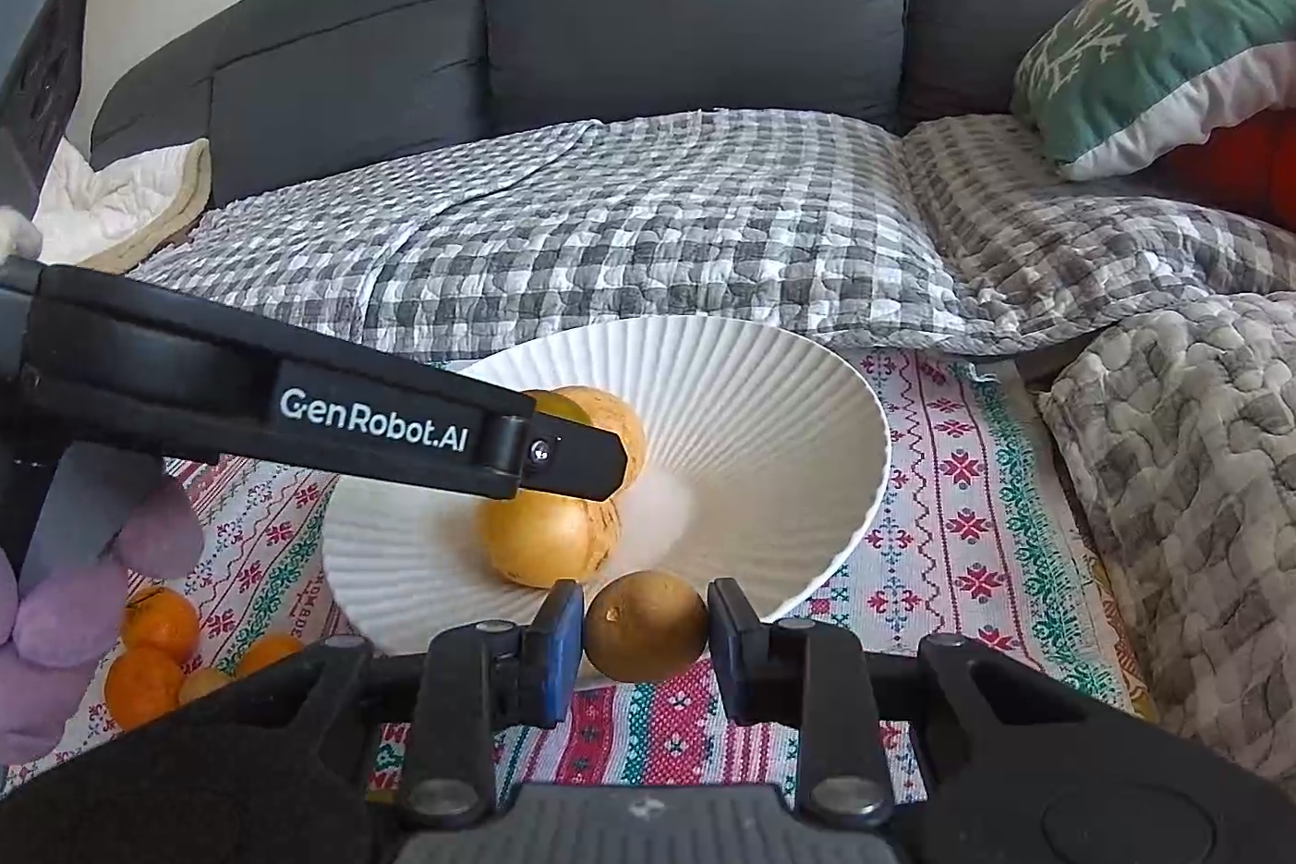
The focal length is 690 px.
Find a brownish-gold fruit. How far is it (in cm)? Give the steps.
Pixel: (647, 624)
Edge pixels: (646, 571), (646, 681)
Span in the image = 681 − 571 = 110 px
True span ≈ 2.3 cm
Depth = focal length × true span ÷ span in the image = 690 × 2.3 ÷ 110 = 14.4 cm
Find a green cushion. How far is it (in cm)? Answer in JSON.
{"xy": [1113, 86], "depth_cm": 29.9}
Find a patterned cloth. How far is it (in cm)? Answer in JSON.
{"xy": [826, 227], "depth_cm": 37.3}
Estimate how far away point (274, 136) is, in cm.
94.6
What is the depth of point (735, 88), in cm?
73.3
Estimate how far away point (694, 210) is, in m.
0.416
